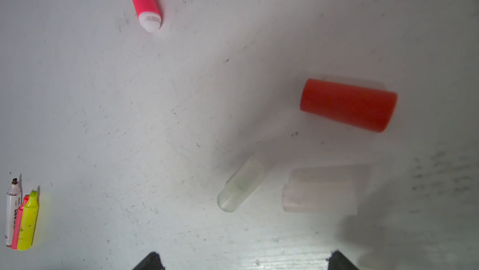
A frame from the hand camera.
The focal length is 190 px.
Input: in this photo, which way does the solid red cap located at (x=349, y=104) have to slide to end up at the slim translucent cap located at (x=241, y=185): right or left?
Output: Left
Input: Which way does the wider whitish cap located at (x=322, y=190) need to move, left or right, to be horizontally centred in the photo?
Output: Left
Input: Would going 9.1 cm forward take the gripper's fingertips beyond the slim translucent cap located at (x=241, y=185)?
Output: Yes
Input: Image-space vertical direction needed to move the solid red cap located at (x=349, y=104) onto the slim translucent cap located at (x=241, y=185): up or down?
Output: Down
Input: Picture the gripper moving 6 cm forward the way it points: would its fingertips end up past the solid red cap located at (x=349, y=104)?
Output: Yes
